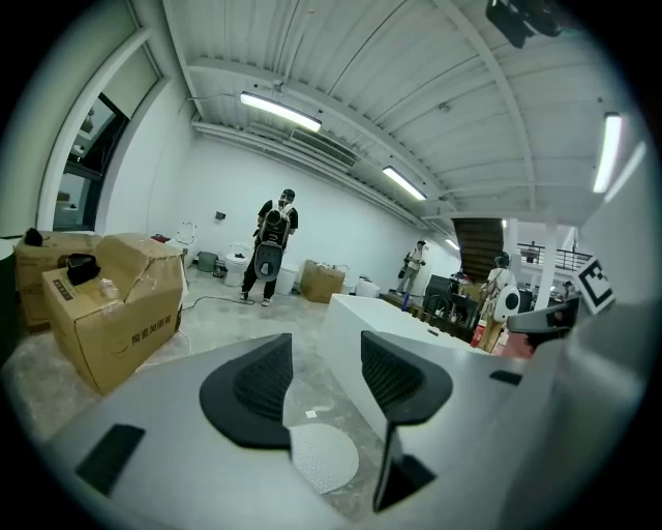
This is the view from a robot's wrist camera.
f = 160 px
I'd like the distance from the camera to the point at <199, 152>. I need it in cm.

211.3 cm

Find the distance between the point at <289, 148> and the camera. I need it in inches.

94.4 in

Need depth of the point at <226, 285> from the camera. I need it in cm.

216.4 cm

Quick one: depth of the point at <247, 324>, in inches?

55.8 in

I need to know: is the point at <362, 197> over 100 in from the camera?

Yes

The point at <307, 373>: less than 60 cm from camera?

No

